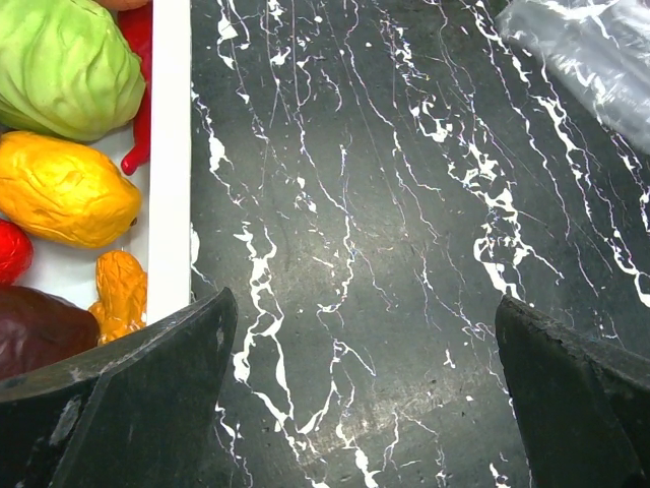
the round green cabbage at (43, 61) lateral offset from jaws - Left 17.2cm
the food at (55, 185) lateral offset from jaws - Left 17.8cm
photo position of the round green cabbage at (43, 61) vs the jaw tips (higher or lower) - Higher
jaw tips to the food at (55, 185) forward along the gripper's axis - 10.4cm
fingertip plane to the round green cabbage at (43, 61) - 14.0cm
